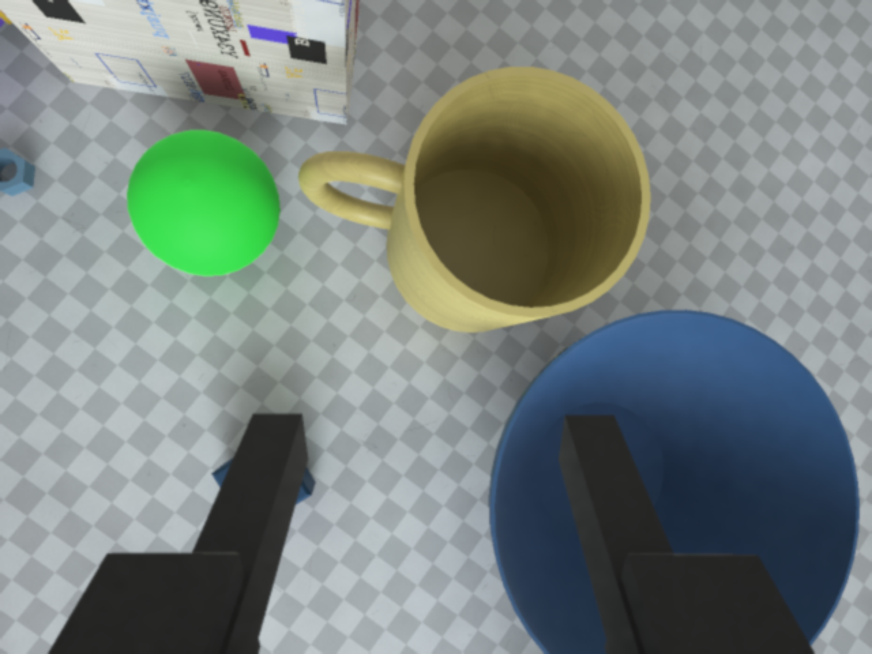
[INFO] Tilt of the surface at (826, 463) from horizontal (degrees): 76°
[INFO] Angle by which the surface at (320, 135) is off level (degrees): 0°
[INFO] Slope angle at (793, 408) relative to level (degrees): 72°
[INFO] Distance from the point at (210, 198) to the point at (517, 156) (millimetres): 126 mm
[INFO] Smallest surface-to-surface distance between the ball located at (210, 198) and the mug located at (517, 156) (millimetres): 13 mm
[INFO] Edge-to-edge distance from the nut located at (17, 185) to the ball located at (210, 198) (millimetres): 54 mm
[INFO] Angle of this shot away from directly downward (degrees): 9°
